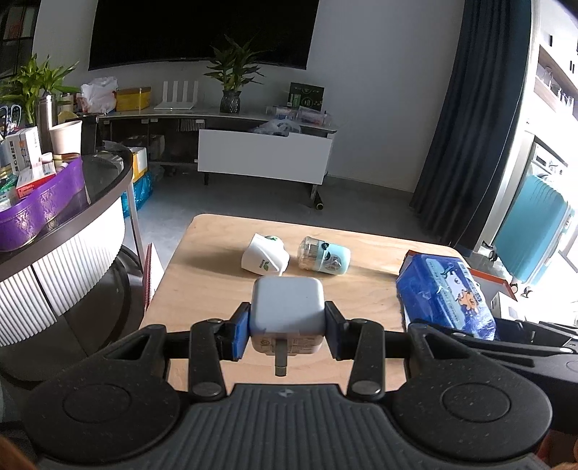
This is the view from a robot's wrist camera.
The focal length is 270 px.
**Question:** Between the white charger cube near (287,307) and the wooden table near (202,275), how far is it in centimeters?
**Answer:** 24.2

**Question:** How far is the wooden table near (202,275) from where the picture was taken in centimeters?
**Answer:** 34.7

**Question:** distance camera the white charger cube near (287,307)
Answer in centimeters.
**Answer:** 13.3

